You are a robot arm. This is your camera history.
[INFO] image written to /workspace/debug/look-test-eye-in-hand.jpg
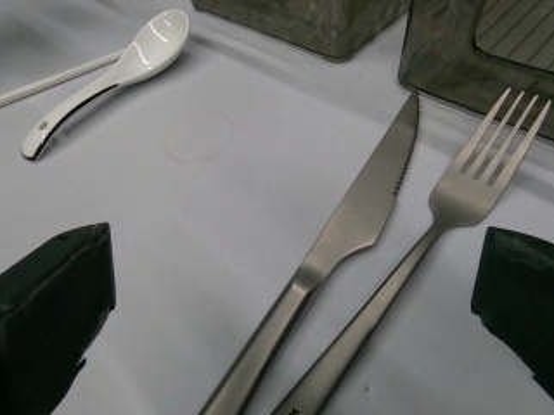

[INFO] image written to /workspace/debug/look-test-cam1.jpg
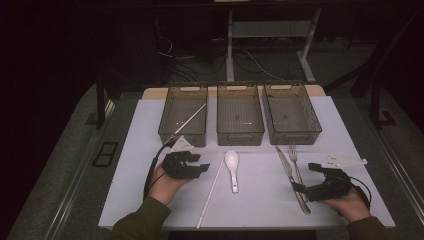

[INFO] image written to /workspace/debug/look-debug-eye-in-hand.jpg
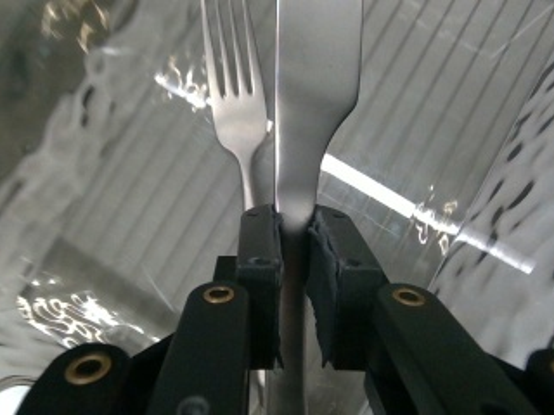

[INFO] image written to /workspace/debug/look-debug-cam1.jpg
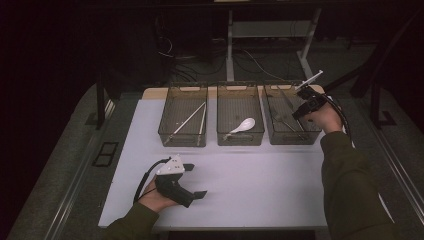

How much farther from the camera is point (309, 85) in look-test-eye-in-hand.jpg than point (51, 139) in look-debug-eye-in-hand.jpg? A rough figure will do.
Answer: 6 cm
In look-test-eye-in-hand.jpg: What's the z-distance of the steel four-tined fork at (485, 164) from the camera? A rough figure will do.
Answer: 17 cm
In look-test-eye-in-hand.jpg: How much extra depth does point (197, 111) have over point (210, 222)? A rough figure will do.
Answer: 5 cm
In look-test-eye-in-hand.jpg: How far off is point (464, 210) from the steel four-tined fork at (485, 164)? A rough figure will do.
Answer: 3 cm
